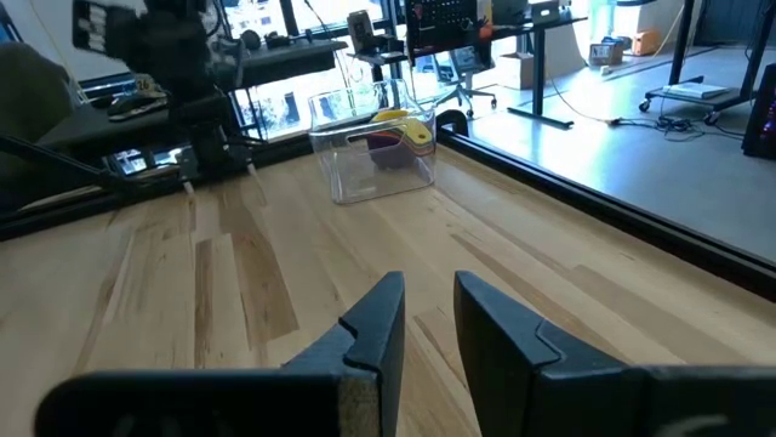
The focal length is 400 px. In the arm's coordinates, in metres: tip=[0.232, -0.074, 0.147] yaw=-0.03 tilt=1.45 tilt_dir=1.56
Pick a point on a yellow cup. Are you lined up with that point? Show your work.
Yellow cup: pixel (412, 124)
Going straight down, the gripper lands: below the picture
Offset right in the picture ≈ 0.000 m
Offset up in the picture ≈ 0.436 m
Picture right, in the arm's axes = (cos(yaw), sin(yaw)) = (cos(-0.03), sin(-0.03)) = (1.000, -0.030)
Picture up, in the arm's axes = (-sin(yaw), cos(yaw)) = (0.030, 1.000)
Move = offset right × picture right + offset up × picture up = 0.000 × (1.000, -0.030) + 0.436 × (0.030, 1.000) = (0.013, 0.436) m
New position = tip + move = (0.232, -0.074) + (0.013, 0.436) = (0.245, 0.362) m
Distance to move = √(0.013² + 0.436²) = 0.436 m
Lined up (within 0.02 m)? 0.436 ≥ 0.02, so no
